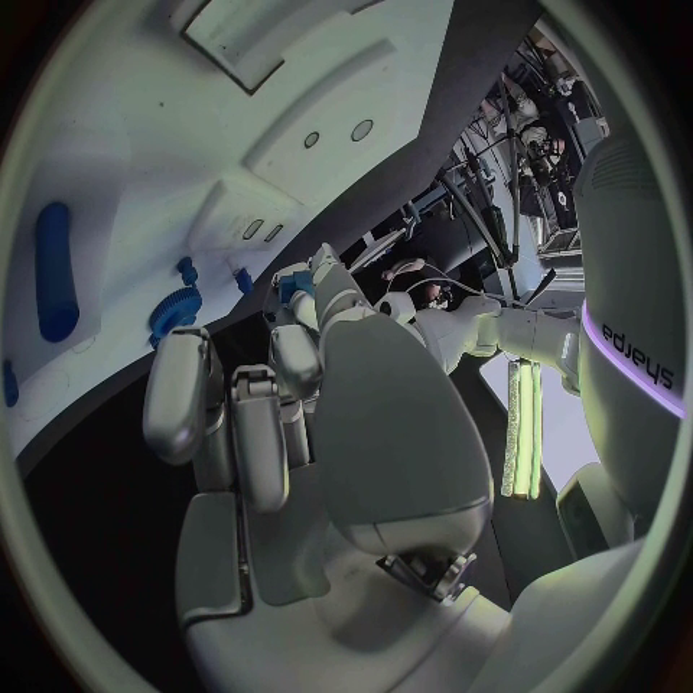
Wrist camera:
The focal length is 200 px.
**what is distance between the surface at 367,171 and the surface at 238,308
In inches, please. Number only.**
12.7

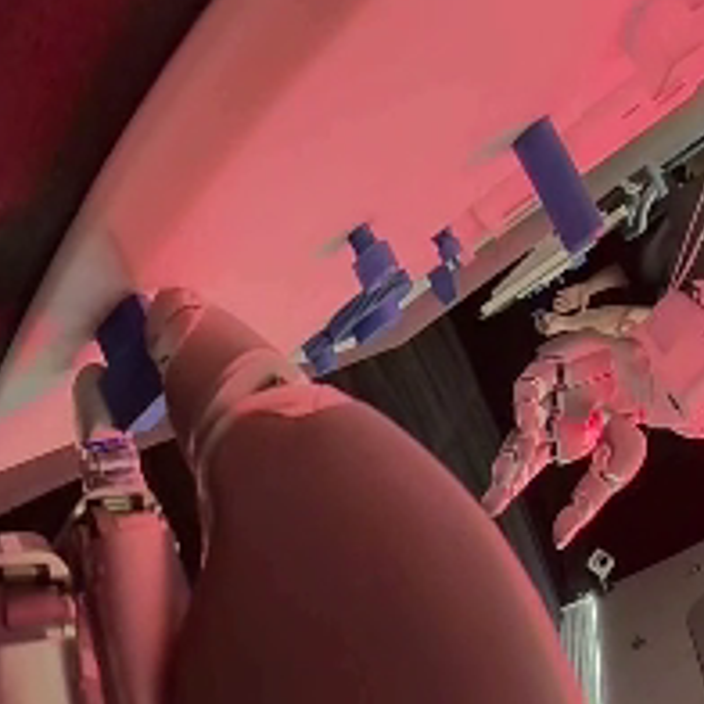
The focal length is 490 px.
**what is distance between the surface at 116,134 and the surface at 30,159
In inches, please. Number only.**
0.7

